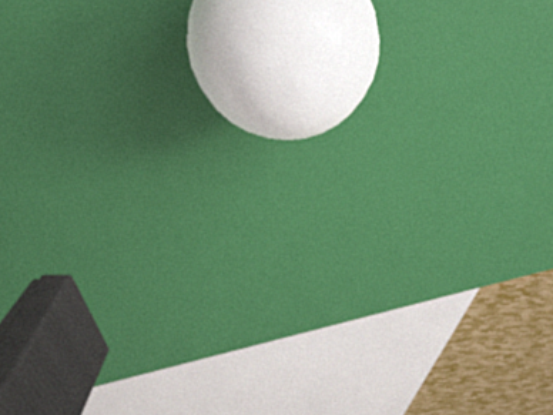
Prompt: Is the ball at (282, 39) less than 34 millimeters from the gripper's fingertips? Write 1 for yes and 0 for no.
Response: 0

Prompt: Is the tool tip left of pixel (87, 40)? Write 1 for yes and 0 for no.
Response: 0

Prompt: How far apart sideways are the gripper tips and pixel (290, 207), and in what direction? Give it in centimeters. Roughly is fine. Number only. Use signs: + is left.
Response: +2

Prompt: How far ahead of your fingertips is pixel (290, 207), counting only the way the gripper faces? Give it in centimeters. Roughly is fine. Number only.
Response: 14

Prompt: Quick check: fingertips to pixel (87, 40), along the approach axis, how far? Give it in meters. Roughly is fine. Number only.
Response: 0.12

